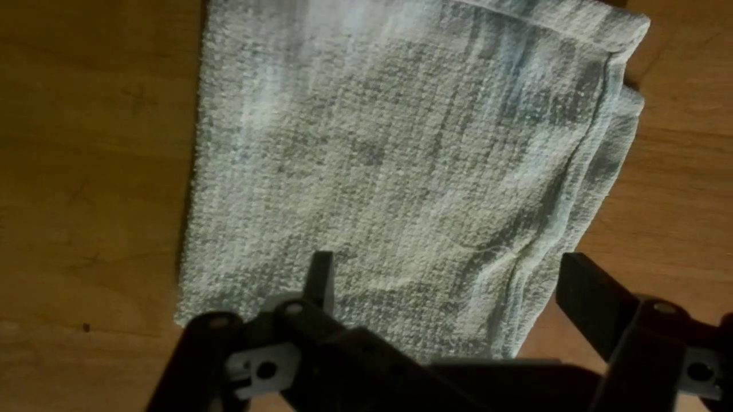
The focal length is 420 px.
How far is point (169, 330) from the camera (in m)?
0.259
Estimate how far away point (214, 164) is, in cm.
21.3
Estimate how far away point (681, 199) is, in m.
0.218
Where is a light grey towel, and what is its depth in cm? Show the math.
Pixel: (418, 122)
Edge pixels: (196, 150), (608, 190)
Size in pixels = sqrt((608 - 196)**2 + (190 - 150)**2) = 414 px
Actual size ~ 20.5 cm
Depth = focal length * actual size / size in pixels = 420 * 20.5 / 414 = 20.8 cm
